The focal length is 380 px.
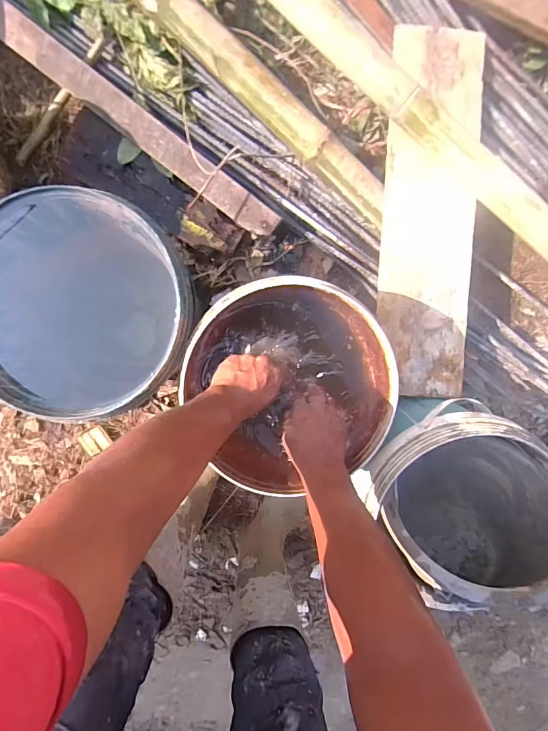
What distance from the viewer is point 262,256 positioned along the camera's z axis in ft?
2.726

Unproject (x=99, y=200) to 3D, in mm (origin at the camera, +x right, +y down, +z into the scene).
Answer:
(-230, -218, 503)

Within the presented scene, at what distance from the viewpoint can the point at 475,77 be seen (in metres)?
0.674

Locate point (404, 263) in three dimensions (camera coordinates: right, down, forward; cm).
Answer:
(23.1, -18.0, 67.2)

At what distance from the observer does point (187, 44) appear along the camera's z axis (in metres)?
0.659

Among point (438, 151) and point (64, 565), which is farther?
point (438, 151)

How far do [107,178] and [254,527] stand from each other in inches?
31.98

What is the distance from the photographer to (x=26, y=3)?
27.53 inches

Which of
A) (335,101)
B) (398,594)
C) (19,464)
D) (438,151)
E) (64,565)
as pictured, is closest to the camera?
(64,565)

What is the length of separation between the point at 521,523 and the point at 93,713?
62.6 centimetres

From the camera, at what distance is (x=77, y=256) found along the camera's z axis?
65.1cm

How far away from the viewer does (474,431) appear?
53.5 centimetres

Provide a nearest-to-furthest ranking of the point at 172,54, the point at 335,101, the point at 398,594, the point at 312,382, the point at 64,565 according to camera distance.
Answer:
the point at 64,565 < the point at 398,594 < the point at 312,382 < the point at 172,54 < the point at 335,101

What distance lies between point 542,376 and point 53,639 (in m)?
0.909

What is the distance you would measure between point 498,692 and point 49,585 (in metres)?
1.374

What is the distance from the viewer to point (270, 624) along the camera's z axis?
2.039ft

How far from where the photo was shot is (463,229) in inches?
26.82

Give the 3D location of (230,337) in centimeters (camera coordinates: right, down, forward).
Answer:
(-6.3, -4.0, 55.0)

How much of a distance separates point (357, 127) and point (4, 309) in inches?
29.09

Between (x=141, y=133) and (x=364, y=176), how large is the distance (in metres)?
0.418

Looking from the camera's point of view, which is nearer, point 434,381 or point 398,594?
point 398,594

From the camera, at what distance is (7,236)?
1.717 ft

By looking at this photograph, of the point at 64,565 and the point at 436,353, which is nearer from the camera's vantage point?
the point at 64,565
